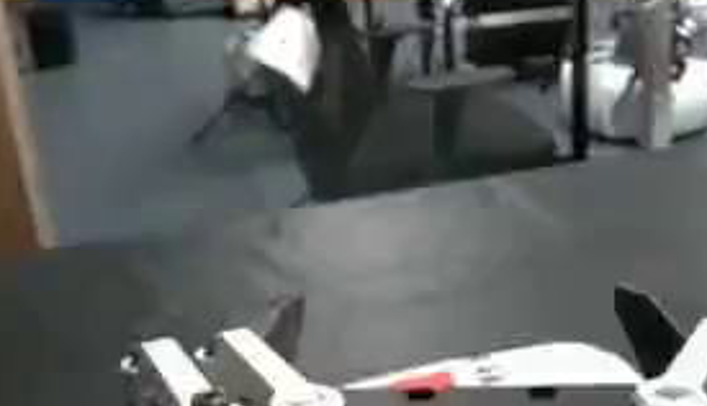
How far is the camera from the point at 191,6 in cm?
639.2

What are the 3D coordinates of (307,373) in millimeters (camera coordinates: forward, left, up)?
(445, 22, -85)

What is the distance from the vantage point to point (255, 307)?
0.51 meters

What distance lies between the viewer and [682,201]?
0.59 metres

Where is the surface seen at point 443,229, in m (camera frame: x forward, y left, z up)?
(0.586, -0.063, -0.017)

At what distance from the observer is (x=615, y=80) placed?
3050mm

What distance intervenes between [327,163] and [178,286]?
1.25m

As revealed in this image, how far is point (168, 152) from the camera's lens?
138.97 inches

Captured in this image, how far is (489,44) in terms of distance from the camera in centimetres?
439.4

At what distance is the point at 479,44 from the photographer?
4.41 m

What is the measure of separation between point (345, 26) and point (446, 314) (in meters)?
1.24

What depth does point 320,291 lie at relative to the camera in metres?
0.52

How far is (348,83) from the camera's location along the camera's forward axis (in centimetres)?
169.1

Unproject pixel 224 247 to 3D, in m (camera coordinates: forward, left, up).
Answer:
(0.593, 0.086, -0.029)

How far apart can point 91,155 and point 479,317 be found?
3307 mm

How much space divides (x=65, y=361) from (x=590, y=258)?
0.31 m
